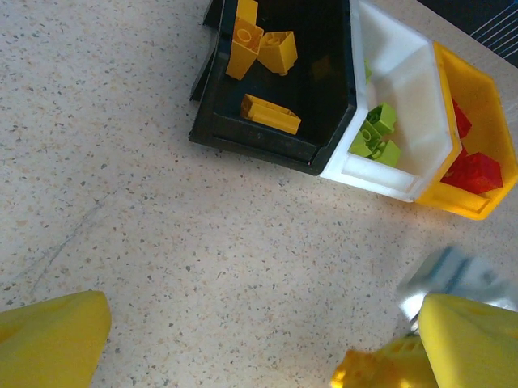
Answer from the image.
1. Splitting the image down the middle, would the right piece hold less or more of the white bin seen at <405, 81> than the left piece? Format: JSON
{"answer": "more"}
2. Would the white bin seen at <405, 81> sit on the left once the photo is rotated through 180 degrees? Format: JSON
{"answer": "yes"}
